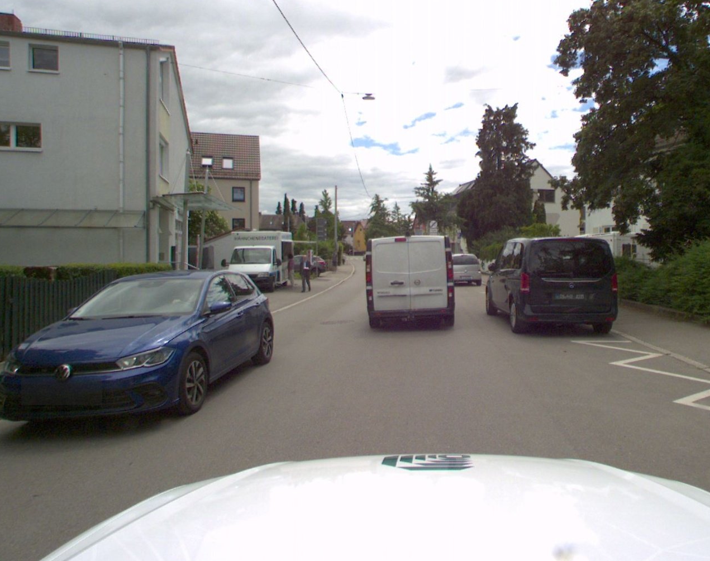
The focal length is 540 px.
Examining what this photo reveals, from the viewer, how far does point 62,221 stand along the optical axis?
59.6ft

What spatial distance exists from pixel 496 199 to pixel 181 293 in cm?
3673

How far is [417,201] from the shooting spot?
41.5 metres

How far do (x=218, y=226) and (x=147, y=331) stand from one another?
118 ft

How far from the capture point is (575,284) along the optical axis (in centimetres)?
948

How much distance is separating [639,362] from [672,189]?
7200 millimetres

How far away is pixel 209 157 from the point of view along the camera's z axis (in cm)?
5040

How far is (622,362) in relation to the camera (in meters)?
7.10

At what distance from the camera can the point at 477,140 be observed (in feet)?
148

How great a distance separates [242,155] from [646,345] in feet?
156

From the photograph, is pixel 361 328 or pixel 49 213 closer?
pixel 361 328

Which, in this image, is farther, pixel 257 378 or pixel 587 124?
pixel 587 124

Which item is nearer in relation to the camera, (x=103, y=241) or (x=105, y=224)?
(x=105, y=224)

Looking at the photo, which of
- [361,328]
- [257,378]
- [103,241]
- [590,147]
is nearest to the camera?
[257,378]

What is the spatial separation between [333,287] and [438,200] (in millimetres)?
16126

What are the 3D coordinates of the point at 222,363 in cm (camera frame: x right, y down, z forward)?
(-147, 93, 656)

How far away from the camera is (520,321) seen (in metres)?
10.0

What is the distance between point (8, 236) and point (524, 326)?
17.3 m

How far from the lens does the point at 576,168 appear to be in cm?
1618

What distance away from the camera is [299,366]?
7.80m

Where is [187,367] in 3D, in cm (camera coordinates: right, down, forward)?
(-167, 87, 591)

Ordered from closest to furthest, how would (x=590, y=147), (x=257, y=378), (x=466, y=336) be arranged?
(x=257, y=378) → (x=466, y=336) → (x=590, y=147)

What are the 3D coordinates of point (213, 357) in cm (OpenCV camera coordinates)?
(-149, 82, 625)
